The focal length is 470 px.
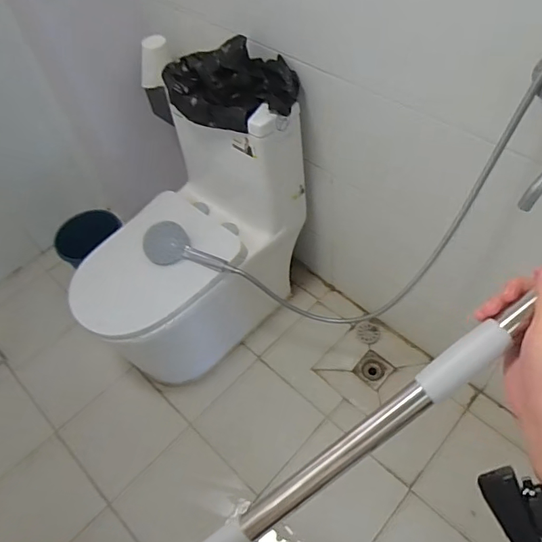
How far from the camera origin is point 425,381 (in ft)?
1.265

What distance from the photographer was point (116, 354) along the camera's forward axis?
5.071 feet

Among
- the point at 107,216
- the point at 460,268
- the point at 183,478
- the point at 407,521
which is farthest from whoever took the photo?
the point at 107,216

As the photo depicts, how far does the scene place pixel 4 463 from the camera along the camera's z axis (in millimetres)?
1433

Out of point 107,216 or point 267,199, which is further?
point 107,216

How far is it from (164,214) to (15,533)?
0.943 metres

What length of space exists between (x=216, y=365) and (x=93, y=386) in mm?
391

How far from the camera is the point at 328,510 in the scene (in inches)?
50.24

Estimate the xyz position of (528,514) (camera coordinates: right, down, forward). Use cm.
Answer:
(19.6, 18.5, 35.4)

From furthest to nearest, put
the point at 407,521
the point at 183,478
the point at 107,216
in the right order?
the point at 107,216 > the point at 183,478 > the point at 407,521

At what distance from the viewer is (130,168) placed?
191.7cm

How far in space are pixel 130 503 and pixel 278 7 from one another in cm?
140.7

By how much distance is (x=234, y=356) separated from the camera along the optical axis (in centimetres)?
156.4

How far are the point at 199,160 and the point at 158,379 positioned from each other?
708 mm

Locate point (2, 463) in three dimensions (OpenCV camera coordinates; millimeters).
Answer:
(-789, 567, 1432)

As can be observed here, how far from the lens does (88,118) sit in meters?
1.696

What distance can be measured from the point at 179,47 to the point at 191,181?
387 millimetres

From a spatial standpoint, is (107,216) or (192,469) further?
(107,216)

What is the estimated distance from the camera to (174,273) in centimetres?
124.6

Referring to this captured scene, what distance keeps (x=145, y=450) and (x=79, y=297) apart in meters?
0.526

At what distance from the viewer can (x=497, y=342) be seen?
374mm

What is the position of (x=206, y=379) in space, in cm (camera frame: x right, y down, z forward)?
(-20.9, 35.1, 154.9)
